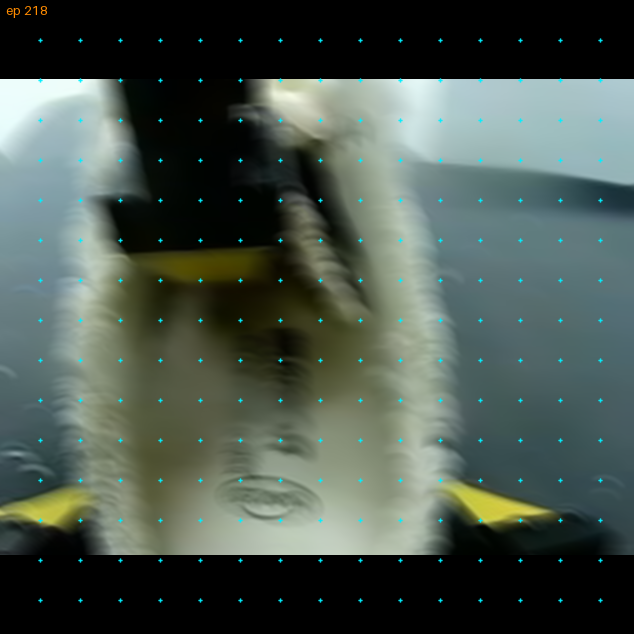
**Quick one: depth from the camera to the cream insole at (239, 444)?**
Approximately 10.7 cm.

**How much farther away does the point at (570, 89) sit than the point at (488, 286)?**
Approximately 12.7 cm.

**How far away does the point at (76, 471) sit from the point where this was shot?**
Approximately 11.9 cm.

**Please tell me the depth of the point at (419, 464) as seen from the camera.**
Approximately 8.0 cm.

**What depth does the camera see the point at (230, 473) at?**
Approximately 10.0 cm.

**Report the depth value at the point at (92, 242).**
Approximately 9.0 cm.

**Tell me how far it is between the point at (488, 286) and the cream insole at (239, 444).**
Approximately 16.2 cm.

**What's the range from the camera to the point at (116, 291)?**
Approximately 9.1 cm.

